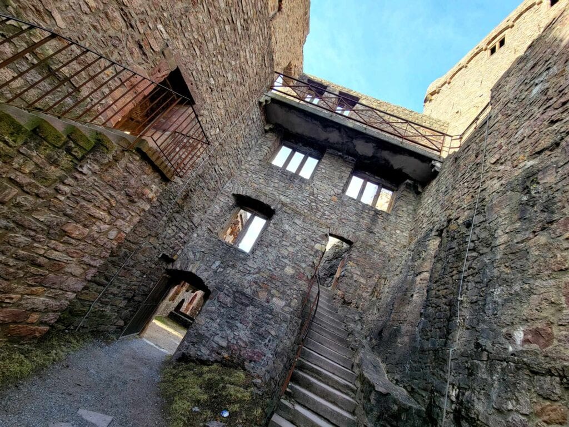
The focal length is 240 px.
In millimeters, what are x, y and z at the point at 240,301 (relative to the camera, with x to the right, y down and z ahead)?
(-1019, 2032, 5465)

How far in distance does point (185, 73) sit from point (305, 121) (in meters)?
4.28

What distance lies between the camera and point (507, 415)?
83.4 inches

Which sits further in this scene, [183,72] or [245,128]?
[245,128]

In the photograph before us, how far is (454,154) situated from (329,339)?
5423 millimetres

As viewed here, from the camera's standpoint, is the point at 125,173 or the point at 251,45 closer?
the point at 125,173

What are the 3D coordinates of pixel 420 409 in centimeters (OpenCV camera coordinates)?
(175, 251, 304)

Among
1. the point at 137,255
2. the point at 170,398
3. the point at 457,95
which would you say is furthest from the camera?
the point at 457,95

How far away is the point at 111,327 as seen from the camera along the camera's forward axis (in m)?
4.43

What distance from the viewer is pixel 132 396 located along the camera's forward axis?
3203 mm

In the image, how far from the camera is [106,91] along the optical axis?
2893mm

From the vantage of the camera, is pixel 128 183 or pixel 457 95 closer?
pixel 128 183

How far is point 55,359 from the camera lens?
2977 millimetres

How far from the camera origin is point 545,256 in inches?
95.0

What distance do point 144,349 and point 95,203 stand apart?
3.72m

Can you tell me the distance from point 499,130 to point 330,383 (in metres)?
5.31

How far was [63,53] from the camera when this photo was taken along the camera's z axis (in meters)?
2.38

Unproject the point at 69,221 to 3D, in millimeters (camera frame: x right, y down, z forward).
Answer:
(-2435, 91, 2680)

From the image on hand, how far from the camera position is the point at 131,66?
10.1 ft

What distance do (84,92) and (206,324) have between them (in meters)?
4.59

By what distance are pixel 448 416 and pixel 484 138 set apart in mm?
4701

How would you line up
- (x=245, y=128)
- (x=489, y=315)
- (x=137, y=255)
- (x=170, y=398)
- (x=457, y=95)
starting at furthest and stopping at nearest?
(x=457, y=95) > (x=245, y=128) > (x=137, y=255) > (x=170, y=398) > (x=489, y=315)

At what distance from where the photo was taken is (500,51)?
7.66m
